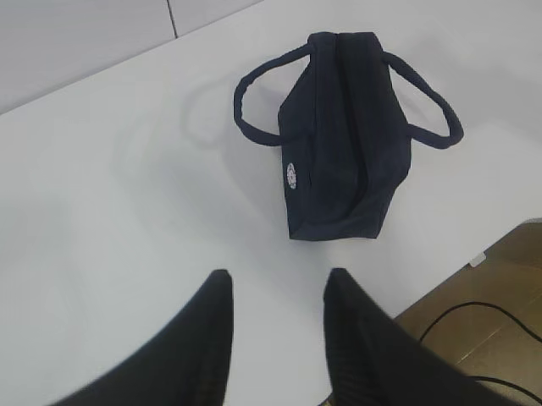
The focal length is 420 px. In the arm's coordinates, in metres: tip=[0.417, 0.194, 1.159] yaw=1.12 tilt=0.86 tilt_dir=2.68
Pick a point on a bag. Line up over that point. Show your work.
Bag: at (347, 134)
Spot straight below the gripper: (267, 385)
Error right in the picture: about 0.076 m
Error up in the picture: about 0.222 m
Picture right, in the arm's axes = (cos(yaw), sin(yaw)) = (cos(1.12), sin(1.12)) = (0.436, 0.900)
Picture up, in the arm's axes = (-sin(yaw), cos(yaw)) = (-0.900, 0.436)
Move = error right * picture right + error up * picture up = 0.076 * (0.436, 0.900) + 0.222 * (-0.900, 0.436) = (-0.167, 0.165) m
New position = tip + move = (0.417, 0.194) + (-0.167, 0.165) = (0.250, 0.359) m
Distance to move = sqrt((-0.167)^2 + 0.165^2) = 0.235 m
Lined up before moving (within 0.02 m)? 0.235 >= 0.02, so no
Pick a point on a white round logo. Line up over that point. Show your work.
White round logo: at (290, 169)
Spot straight below the gripper: (267, 385)
Error right in the picture: about 0.025 m
Error up in the picture: about 0.247 m
Picture right, in the arm's axes = (cos(yaw), sin(yaw)) = (cos(1.12), sin(1.12)) = (0.436, 0.900)
Picture up, in the arm's axes = (-sin(yaw), cos(yaw)) = (-0.900, 0.436)
Move = error right * picture right + error up * picture up = 0.025 * (0.436, 0.900) + 0.247 * (-0.900, 0.436) = (-0.211, 0.130) m
New position = tip + move = (0.417, 0.194) + (-0.211, 0.130) = (0.206, 0.324) m
Distance to move = sqrt((-0.211)^2 + 0.130^2) = 0.248 m
Lined up before moving (within 0.02 m)? 0.248 >= 0.02, so no
